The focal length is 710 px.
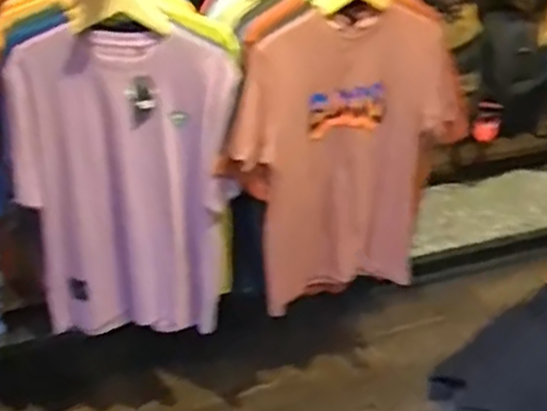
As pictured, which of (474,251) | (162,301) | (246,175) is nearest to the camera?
(246,175)

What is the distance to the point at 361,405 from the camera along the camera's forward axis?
6.284 ft

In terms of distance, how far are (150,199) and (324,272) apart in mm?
460

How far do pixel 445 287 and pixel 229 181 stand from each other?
1108mm

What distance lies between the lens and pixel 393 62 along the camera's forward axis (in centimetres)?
149.8

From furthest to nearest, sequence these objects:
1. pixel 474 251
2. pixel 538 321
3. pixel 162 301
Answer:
1. pixel 474 251
2. pixel 162 301
3. pixel 538 321

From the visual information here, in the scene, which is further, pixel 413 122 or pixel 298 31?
pixel 413 122

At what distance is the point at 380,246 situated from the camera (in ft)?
5.79

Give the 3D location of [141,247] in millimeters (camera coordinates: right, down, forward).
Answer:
(-310, 98, 1662)

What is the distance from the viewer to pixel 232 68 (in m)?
1.40

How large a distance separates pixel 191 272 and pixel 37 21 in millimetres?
643

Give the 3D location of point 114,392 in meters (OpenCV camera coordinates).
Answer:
(-0.444, 0.522, 1.975)

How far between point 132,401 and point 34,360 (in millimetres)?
293

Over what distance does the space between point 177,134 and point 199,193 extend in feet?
0.47

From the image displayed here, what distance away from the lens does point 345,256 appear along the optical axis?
5.682 feet

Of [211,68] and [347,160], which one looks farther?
[347,160]

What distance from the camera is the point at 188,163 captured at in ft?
4.99

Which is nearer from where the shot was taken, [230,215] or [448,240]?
[230,215]

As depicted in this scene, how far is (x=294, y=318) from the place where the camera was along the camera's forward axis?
7.057ft

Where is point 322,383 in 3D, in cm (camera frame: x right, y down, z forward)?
(13.8, 49.8, 198.4)

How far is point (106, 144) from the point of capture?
1.51m

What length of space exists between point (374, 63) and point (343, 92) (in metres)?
0.09

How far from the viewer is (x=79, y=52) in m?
1.37
